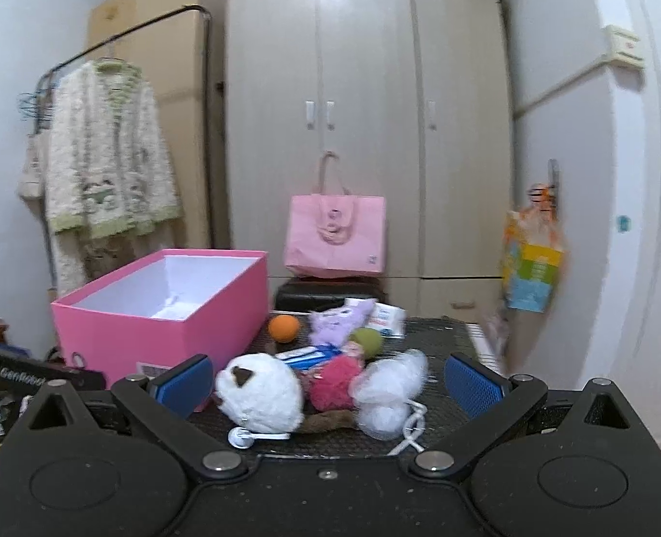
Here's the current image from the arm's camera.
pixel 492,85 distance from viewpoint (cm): 110.4
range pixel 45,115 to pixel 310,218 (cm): 128.2
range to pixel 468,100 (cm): 113.2
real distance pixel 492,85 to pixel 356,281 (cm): 88.7
